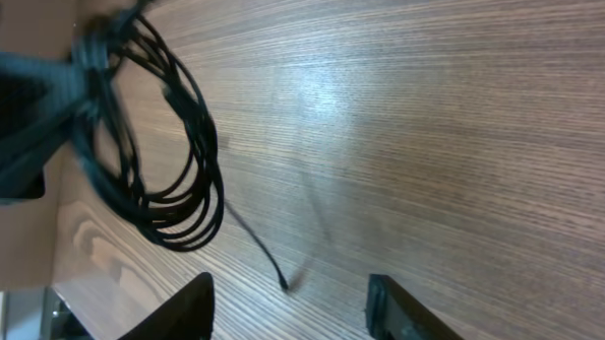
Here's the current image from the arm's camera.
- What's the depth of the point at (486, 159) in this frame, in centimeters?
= 23.2
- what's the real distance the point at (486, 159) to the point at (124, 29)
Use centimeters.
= 23.4
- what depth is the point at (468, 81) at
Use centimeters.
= 23.9
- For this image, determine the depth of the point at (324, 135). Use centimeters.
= 31.2
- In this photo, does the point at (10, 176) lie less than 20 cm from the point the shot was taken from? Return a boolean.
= true
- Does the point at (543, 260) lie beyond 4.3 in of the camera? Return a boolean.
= true
